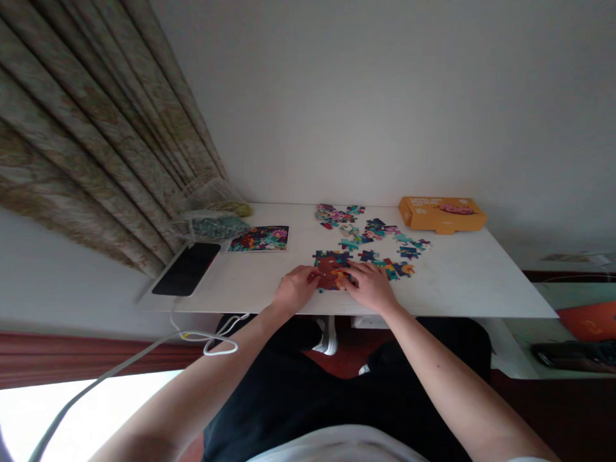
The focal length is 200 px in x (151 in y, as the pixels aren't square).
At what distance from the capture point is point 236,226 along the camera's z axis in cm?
59.5

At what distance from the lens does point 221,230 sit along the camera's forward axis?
1.872ft

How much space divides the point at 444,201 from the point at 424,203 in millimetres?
68

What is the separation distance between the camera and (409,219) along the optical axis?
0.575m

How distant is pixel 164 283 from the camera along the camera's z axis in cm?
54.3

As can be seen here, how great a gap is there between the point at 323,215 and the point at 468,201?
1.549 feet

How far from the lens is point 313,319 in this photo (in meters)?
0.990

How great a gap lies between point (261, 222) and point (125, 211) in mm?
307

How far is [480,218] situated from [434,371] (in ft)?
1.814

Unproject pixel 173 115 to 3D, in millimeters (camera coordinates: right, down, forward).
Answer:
(-271, -315, 448)

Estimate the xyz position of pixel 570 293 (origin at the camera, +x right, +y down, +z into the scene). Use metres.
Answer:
(0.926, 0.295, 0.600)

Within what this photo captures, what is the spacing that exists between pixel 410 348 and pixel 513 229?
0.990 m

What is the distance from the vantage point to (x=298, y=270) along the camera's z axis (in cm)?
42.2

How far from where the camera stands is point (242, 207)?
0.640 metres

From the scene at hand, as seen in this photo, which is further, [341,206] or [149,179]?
[341,206]

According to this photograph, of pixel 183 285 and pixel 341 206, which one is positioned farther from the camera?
pixel 341 206

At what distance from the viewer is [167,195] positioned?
49.6 cm

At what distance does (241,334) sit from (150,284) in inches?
12.38

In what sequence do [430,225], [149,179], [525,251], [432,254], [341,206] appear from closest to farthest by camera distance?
[149,179], [432,254], [430,225], [341,206], [525,251]

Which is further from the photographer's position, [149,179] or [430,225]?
[430,225]

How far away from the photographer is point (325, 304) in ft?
1.438

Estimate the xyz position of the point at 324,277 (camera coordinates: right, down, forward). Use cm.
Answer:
(4.2, 14.9, 48.2)

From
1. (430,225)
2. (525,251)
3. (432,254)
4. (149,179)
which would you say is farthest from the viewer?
(525,251)
